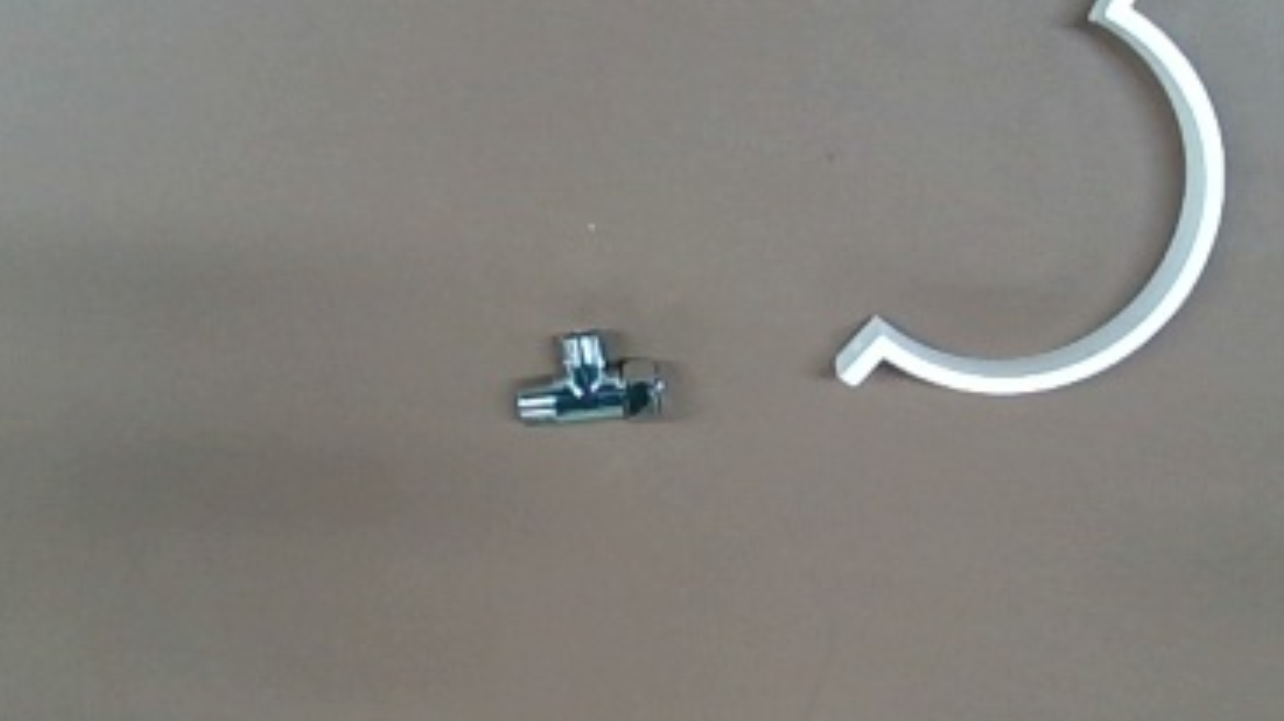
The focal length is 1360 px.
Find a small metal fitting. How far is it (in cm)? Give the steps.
Location: (596, 386)
Opposite edges: (589, 330), (589, 421)
Apparent size = 421 - 330 = 91 px
Physical size ≈ 3.7 cm
Distance = focal length · physical size / apparent size = 1360 · 3.7 / 91 = 55.3 cm
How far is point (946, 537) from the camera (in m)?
0.568
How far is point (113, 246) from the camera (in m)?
0.572
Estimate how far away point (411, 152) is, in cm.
55.4
